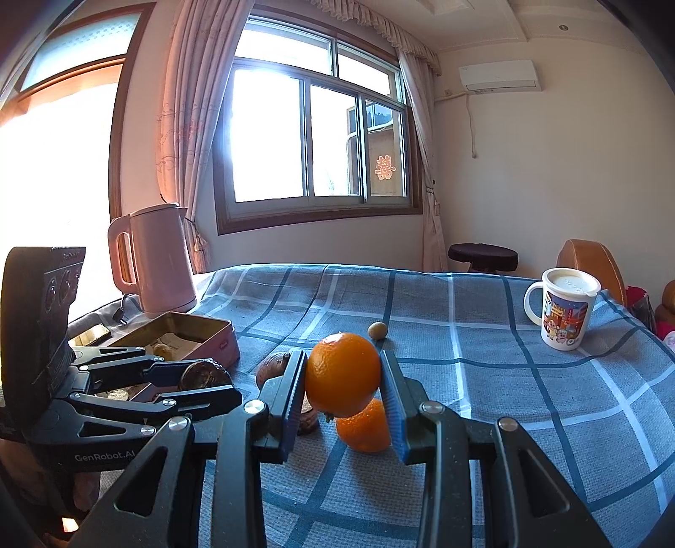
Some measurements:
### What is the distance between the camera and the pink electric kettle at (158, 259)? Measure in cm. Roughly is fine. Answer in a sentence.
The pink electric kettle at (158, 259) is at a depth of 43 centimeters.

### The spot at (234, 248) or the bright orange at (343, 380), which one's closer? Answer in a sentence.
Between the bright orange at (343, 380) and the spot at (234, 248), the one closer to the camera is the bright orange at (343, 380).

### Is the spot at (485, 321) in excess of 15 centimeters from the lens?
yes

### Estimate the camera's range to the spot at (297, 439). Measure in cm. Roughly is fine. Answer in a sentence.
The spot at (297, 439) appears at a camera distance of 19 centimeters.

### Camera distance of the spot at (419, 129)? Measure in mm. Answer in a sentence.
From the viewpoint of this photo, the spot at (419, 129) is 1939 millimeters away.

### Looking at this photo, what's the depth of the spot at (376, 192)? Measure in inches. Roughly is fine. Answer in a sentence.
From the viewpoint of this photo, the spot at (376, 192) is 80 inches away.

